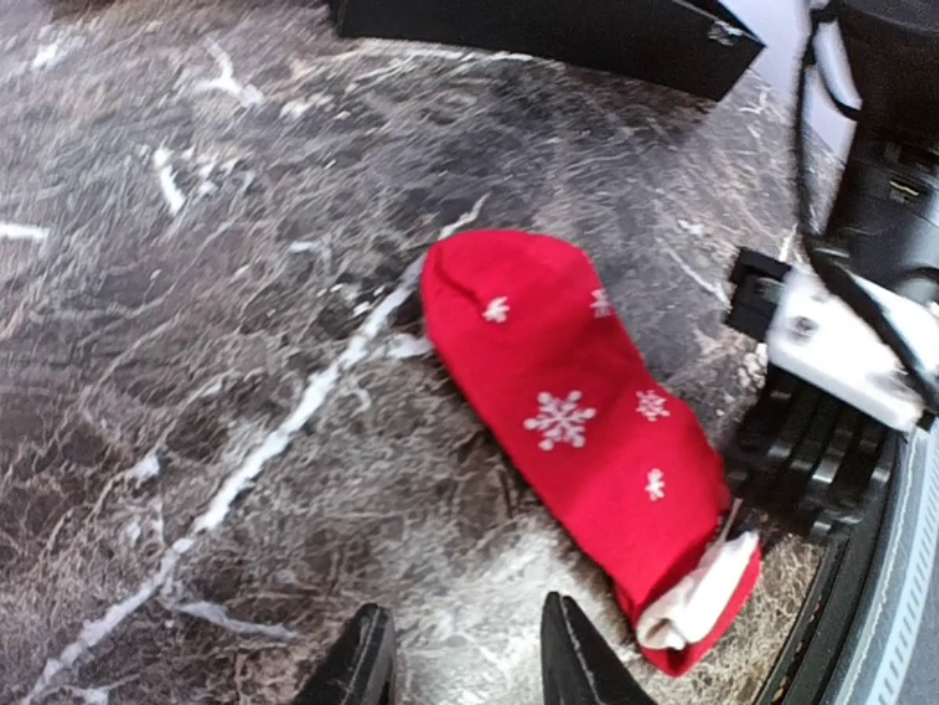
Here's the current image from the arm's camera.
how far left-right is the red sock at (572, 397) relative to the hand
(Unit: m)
Right: 0.038 m.
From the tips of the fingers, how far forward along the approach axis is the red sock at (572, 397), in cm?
Around 9.1 cm.
